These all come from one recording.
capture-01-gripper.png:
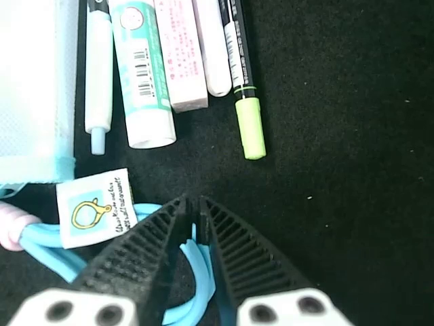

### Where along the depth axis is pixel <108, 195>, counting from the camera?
13.1 cm.

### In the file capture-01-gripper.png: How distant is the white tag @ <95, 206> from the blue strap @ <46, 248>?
2.6 cm.

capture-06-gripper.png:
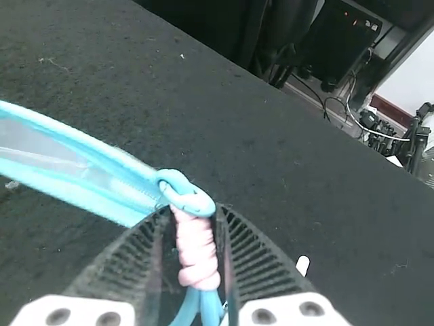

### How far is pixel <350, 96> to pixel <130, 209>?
187.1 cm.

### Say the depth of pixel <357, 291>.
32.5 cm.

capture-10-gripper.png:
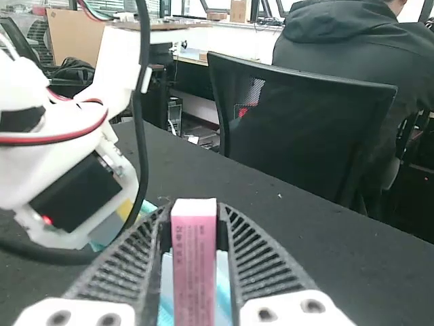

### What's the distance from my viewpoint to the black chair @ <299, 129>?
64.4 cm.

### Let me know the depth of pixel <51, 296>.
28.9 cm.

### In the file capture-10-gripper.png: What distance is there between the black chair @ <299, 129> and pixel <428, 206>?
87.7 cm.

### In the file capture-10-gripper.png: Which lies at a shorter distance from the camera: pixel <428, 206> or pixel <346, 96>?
Pixel <346, 96>.

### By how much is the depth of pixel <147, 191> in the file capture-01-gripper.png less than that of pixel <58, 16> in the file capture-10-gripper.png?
184.3 cm.

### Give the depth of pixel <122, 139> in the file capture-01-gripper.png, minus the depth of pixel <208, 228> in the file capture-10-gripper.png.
2.6 cm.

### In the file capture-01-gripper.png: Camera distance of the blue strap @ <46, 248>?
12.8 cm.

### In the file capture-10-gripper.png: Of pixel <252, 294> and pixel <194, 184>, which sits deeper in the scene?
Pixel <194, 184>.

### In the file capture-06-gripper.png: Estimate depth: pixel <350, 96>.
179.0 cm.

